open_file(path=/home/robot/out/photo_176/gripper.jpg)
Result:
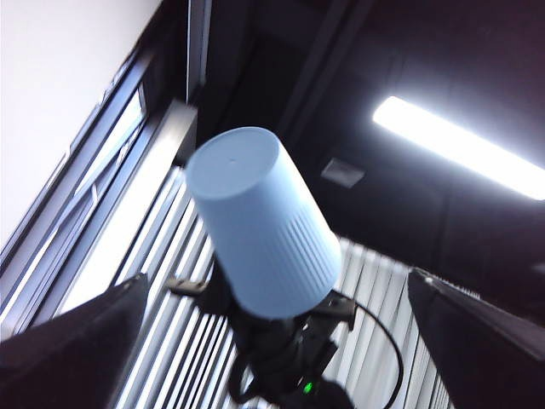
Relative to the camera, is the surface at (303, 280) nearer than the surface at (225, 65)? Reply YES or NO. YES
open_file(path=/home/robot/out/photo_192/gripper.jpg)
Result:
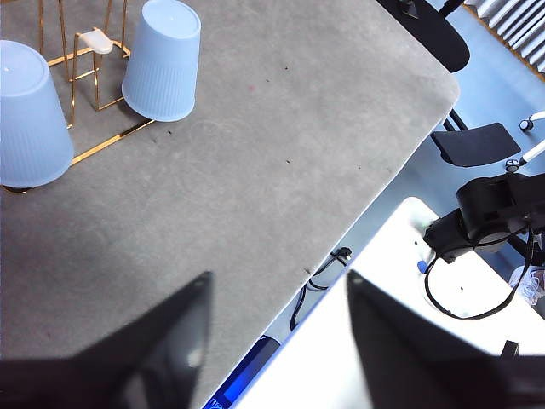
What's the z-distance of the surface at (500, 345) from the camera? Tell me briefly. Roughly 54.9 cm from the viewpoint.
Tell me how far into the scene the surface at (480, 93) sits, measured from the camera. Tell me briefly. Roughly 255.2 cm.
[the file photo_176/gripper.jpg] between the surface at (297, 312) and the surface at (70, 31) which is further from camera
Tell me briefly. The surface at (70, 31), by depth.
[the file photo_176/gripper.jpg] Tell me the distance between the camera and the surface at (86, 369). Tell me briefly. Depth: 9.6 cm.
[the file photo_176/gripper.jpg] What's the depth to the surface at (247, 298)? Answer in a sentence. It's about 25.7 cm away.
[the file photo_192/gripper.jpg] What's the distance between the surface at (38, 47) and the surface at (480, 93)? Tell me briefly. 268.2 cm or so.
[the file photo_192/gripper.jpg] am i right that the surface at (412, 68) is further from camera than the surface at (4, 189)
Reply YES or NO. YES
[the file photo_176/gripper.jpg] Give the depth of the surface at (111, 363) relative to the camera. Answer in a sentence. Its depth is about 10.7 cm.
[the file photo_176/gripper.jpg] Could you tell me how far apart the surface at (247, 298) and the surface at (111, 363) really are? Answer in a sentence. My estimate is 15.3 cm.
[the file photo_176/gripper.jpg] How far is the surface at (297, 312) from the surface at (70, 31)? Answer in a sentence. That's roughly 129.4 cm.
